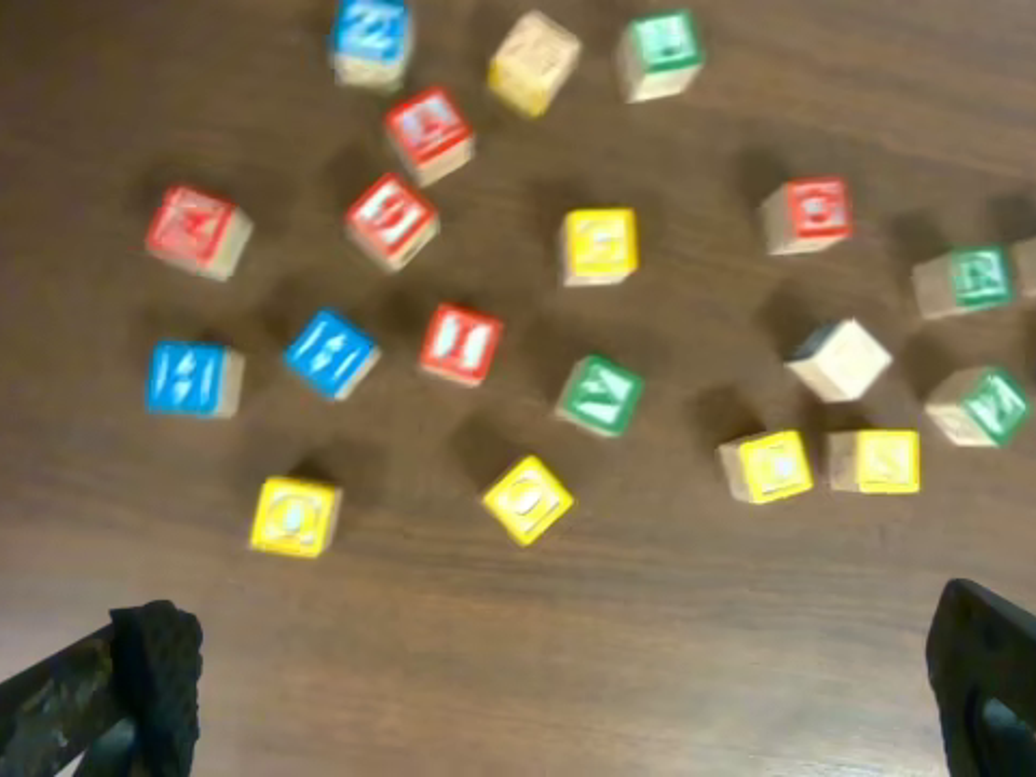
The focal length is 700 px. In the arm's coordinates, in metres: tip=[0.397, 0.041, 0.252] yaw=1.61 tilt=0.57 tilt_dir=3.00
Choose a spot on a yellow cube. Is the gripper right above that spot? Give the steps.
Yellow cube: pixel (529, 499)
Going straight down, the gripper lands at: (480, 511)
Offset right in the picture ≈ 0.021 m
Offset up in the picture ≈ 0.007 m
Picture right, in the arm's axes = (cos(yaw), sin(yaw)) = (cos(1.61), sin(1.61)) = (-0.039, 0.999)
Picture up, in the arm's axes = (-sin(yaw), cos(yaw)) = (-0.999, -0.039)
Move = offset right × picture right + offset up × picture up = 0.021 × (-0.039, 0.999) + 0.007 × (-0.999, -0.039) = (-0.008, 0.021) m
Target = tip + move = (0.397, 0.041) + (-0.008, 0.021) = (0.389, 0.062) m
Distance to move = √((-0.008)² + 0.021²) = 0.022 m
Lined up (within 0.02 m)? 0.022 ≥ 0.02, so no
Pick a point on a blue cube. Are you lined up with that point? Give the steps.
Blue cube: pixel (333, 355)
Going straight down, the gripper lands at: (480, 511)
Offset right in the picture ≈ -0.069 m
Offset up in the picture ≈ 0.073 m
Picture right, in the arm's axes = (cos(yaw), sin(yaw)) = (cos(1.61), sin(1.61)) = (-0.039, 0.999)
Picture up, in the arm's axes = (-sin(yaw), cos(yaw)) = (-0.999, -0.039)
Move = offset right × picture right + offset up × picture up = -0.069 × (-0.039, 0.999) + 0.073 × (-0.999, -0.039) = (-0.070, -0.072) m
Target = tip + move = (0.397, 0.041) + (-0.070, -0.072) = (0.327, -0.031) m
Distance to move = √((-0.070)² + (-0.072)²) = 0.100 m
Lined up (within 0.02 m)? 0.100 ≥ 0.02, so no
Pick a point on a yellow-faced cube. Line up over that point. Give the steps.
Yellow-faced cube: pixel (601, 229)
Going straight down, the gripper lands at: (480, 511)
Offset right in the picture ≈ 0.055 m
Offset up in the picture ≈ 0.137 m
Picture right, in the arm's axes = (cos(yaw), sin(yaw)) = (cos(1.61), sin(1.61)) = (-0.039, 0.999)
Picture up, in the arm's axes = (-sin(yaw), cos(yaw)) = (-0.999, -0.039)
Move = offset right × picture right + offset up × picture up = 0.055 × (-0.039, 0.999) + 0.137 × (-0.999, -0.039) = (-0.139, 0.050) m
Target = tip + move = (0.397, 0.041) + (-0.139, 0.050) = (0.258, 0.091) m
Distance to move = √((-0.139)² + 0.050²) = 0.148 m
Lined up already (within 0.02 m)? 0.148 ≥ 0.02, so no
